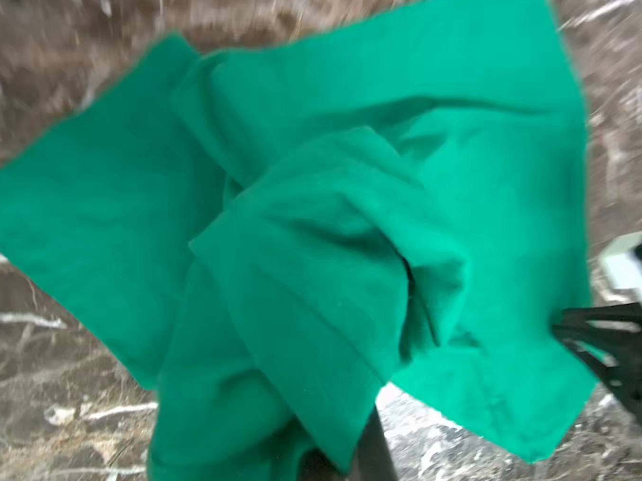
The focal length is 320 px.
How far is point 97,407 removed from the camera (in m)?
0.23

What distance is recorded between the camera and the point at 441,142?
0.26m

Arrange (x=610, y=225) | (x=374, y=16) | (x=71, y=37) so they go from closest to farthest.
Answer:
(x=71, y=37) → (x=374, y=16) → (x=610, y=225)

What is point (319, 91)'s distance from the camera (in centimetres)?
24.7

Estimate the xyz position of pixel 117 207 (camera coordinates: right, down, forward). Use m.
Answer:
(-0.136, -0.021, 0.223)

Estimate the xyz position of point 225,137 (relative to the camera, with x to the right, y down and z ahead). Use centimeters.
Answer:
(-6.5, -6.8, 22.4)

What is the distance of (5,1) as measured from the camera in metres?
0.21

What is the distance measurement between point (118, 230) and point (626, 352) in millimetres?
375

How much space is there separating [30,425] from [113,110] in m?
0.20

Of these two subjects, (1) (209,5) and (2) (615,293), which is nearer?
(1) (209,5)

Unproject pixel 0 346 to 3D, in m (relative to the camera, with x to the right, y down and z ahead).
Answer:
(-0.201, 0.062, 0.218)

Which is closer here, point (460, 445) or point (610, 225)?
point (460, 445)

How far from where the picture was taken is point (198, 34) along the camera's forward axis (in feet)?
0.76

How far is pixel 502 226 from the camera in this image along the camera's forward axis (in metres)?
0.28

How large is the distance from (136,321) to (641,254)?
1.113ft

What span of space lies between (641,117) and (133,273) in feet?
1.70

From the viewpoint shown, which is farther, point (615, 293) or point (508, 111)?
point (615, 293)

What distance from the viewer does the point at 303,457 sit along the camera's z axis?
7.2 cm

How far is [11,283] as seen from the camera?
0.714 ft

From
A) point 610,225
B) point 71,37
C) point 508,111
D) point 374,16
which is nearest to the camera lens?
point 71,37

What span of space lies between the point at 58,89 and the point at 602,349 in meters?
0.44

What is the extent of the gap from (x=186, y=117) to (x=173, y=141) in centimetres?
1.9

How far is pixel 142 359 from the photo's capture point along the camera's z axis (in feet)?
0.75
